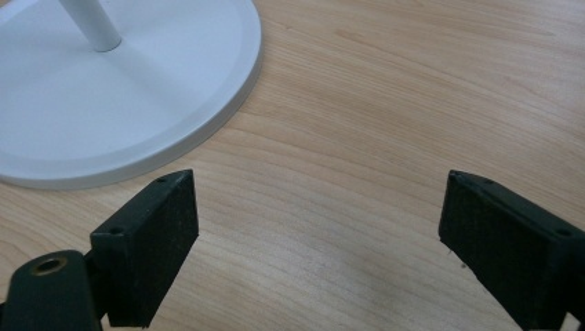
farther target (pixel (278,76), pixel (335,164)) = Pixel (278,76)
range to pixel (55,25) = 0.217 m
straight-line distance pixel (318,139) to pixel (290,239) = 0.060 m
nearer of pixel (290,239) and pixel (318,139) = Pixel (290,239)
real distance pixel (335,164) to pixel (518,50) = 0.159 m
